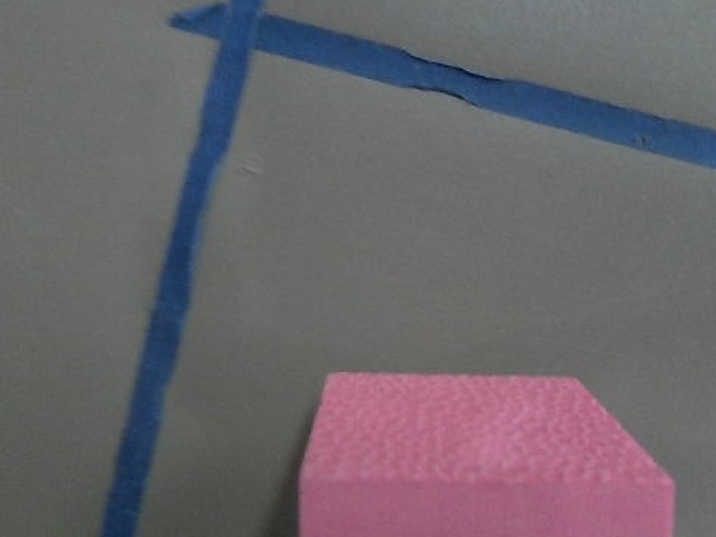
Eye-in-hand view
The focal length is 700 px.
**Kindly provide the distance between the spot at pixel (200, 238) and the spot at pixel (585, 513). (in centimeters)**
Estimated: 12.1 cm.

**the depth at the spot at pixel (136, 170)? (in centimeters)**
Maybe 19.4 cm.

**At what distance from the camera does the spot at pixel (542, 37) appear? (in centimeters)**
Maybe 18.5 cm.

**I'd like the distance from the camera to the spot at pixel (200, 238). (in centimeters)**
About 19.5 cm from the camera.

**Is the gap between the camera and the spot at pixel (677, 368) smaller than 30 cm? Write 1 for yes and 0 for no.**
1

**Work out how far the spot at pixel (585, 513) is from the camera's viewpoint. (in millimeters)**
Its depth is about 126 mm.

